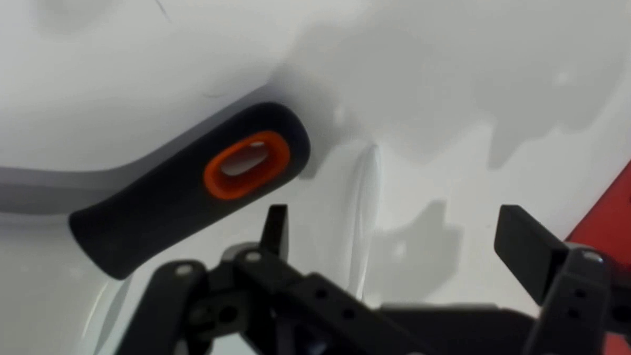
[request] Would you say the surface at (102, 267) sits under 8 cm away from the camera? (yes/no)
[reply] No.
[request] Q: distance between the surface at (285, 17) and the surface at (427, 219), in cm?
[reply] About 12.6 cm.
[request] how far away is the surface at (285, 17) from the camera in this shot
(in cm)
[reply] About 16.4 cm.
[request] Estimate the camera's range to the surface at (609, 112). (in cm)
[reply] About 19.8 cm.
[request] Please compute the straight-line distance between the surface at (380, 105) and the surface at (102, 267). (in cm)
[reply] About 13.9 cm.
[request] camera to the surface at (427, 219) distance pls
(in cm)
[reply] About 21.1 cm.
